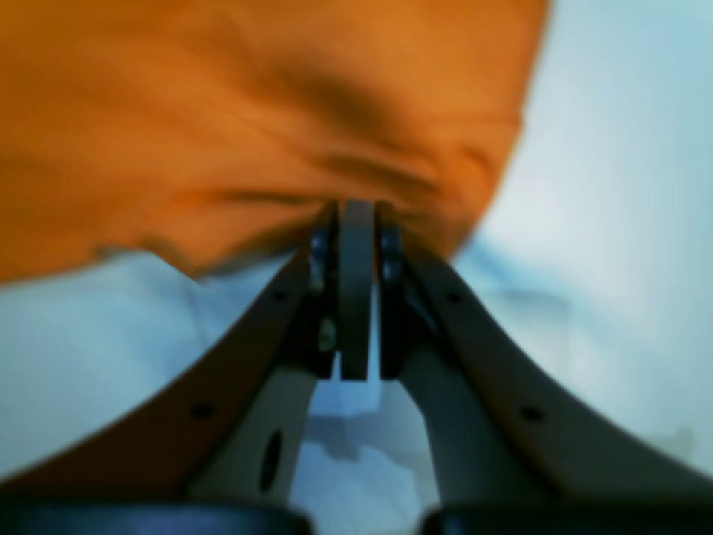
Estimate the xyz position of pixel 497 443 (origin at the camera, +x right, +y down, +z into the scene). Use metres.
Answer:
(0.019, 0.024, 0.055)

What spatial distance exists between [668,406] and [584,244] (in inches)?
3.09

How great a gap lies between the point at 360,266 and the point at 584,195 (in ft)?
0.384

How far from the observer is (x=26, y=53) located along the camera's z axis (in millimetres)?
174

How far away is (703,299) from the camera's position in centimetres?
15.9

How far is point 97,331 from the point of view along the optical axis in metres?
0.213

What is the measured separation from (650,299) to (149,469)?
18.5 centimetres

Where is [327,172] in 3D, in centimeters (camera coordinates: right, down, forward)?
(-1.1, -3.7, 15.9)

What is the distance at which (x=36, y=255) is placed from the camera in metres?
0.196

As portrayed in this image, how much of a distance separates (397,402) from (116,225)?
0.490 feet

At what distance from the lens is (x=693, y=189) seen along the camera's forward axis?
0.153 metres

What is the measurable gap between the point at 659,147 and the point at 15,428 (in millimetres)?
352

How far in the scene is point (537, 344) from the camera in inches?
6.85

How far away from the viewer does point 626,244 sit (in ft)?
0.529

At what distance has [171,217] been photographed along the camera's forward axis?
0.571ft

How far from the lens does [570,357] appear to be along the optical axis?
172mm

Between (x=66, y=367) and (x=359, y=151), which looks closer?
(x=359, y=151)

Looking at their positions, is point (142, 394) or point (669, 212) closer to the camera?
point (669, 212)

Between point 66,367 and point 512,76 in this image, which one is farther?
point 66,367

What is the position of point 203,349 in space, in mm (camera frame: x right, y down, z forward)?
(-75, 40, 202)
